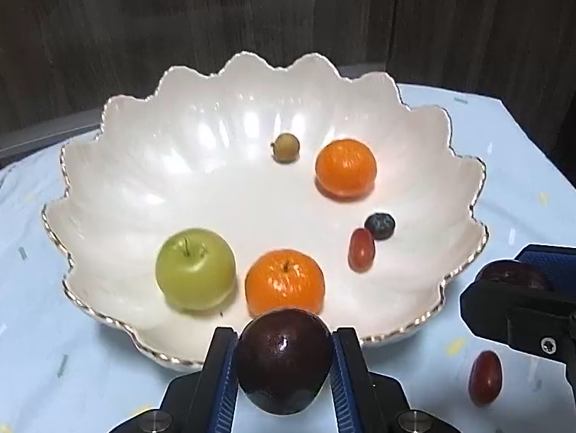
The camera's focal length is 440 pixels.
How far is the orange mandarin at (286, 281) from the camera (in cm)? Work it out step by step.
True size ≈ 4.6 cm
Endpoints: (244, 283), (324, 281)
Apparent size = √((324 − 244)² + (283 − 281)²) = 80 px
Distance from the camera = focal length × true size ÷ apparent size = 440 × 4.6 ÷ 80 = 25.3 cm
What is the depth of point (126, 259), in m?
0.282
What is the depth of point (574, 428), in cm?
20.5
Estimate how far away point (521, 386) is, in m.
0.229
